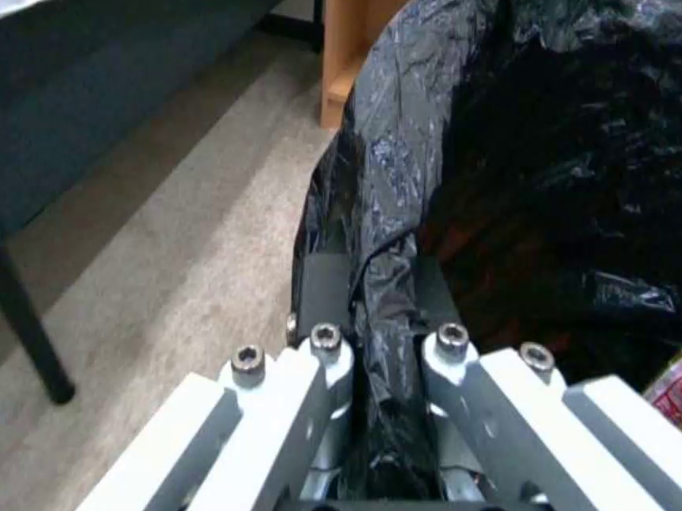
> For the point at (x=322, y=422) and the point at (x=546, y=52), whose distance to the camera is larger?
The point at (x=546, y=52).
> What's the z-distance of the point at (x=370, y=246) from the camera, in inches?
About 4.0 inches.
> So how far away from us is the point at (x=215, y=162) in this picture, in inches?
About 30.6 inches.
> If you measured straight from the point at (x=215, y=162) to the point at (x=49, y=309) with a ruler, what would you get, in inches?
About 14.0 inches.
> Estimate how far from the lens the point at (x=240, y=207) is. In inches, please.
About 27.6 inches.
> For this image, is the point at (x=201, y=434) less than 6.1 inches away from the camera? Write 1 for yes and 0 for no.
1
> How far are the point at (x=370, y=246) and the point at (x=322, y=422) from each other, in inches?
About 1.4 inches.
